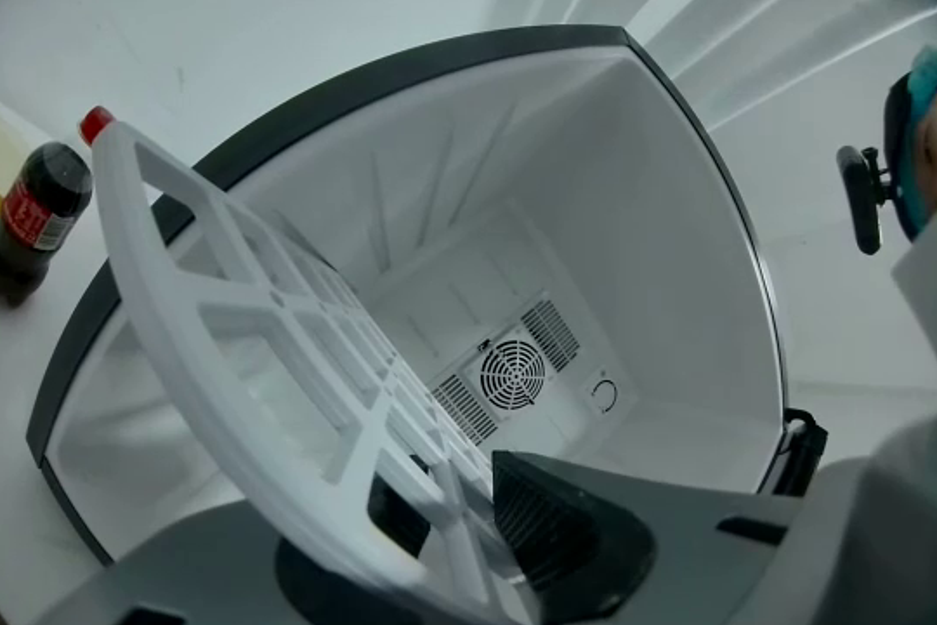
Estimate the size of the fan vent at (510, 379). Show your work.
Physical size ≈ 8.4 cm
Endpoints: (501, 408), (523, 340)
Size in the image = √((523 - 501)² + (408 - 340)²) = 71 px
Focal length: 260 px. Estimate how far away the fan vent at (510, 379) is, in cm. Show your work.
Depth = focal length × physical size / size in the image = 260 × 8.4 / 71 = 30.8 cm
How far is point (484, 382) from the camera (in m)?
0.294
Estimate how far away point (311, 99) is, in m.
0.066
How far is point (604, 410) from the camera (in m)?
0.328
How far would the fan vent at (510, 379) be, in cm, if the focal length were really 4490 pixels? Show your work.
Depth = focal length × physical size / size in the image = 4490 × 8.4 / 71 = 531.2 cm
